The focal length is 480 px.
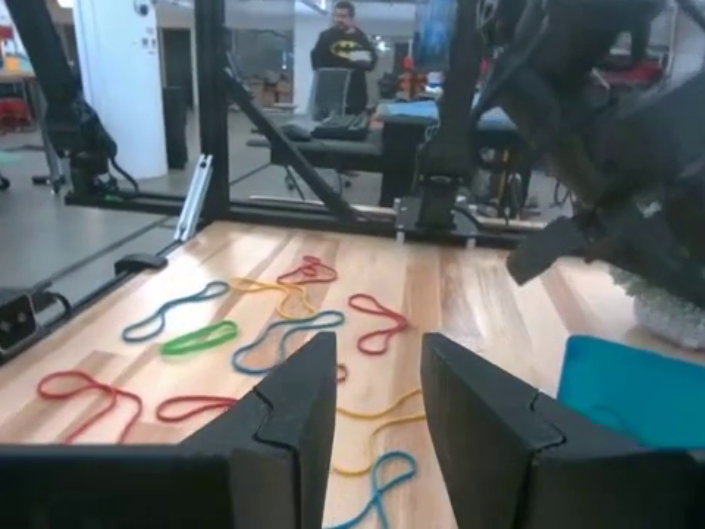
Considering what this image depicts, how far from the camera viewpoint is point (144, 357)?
41.0 cm

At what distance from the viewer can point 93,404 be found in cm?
34.9

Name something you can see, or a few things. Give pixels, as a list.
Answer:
- bands (290,331)

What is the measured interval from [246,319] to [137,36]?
387.6cm

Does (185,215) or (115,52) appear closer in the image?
(185,215)

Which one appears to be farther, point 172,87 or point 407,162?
point 172,87

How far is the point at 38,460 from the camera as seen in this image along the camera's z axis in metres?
0.035

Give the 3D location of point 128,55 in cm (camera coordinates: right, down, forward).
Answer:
(-170.6, -159.1, 355.2)

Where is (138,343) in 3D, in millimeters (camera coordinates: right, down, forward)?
(-197, 72, 429)

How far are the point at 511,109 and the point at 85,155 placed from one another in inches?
28.67

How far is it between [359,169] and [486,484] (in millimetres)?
1145

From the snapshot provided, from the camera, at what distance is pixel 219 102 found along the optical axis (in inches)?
28.31

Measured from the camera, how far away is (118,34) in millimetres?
3453

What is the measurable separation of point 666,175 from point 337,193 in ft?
1.723

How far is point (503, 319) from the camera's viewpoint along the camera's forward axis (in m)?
0.524

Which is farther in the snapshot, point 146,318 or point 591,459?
point 146,318

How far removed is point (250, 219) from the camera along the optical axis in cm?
78.3

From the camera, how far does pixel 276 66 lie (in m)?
3.502
